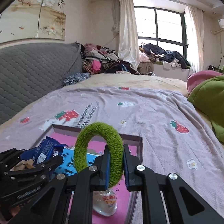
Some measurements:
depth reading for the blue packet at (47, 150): 6 inches
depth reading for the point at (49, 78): 36 inches
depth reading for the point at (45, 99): 25 inches
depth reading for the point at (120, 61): 73 inches
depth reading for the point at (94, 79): 46 inches
